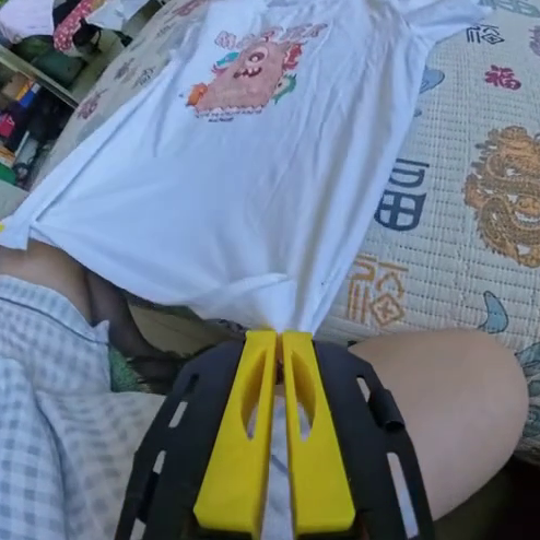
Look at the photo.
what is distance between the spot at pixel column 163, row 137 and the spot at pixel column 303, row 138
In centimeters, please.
Approximately 25.1 centimeters
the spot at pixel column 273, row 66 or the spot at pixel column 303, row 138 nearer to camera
The spot at pixel column 303, row 138
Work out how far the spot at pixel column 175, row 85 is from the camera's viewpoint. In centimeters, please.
Approximately 52.5 centimeters
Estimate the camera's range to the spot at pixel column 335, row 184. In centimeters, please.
Approximately 30.2 centimeters
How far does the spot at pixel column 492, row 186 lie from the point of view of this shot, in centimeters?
Approximately 25.3 centimeters
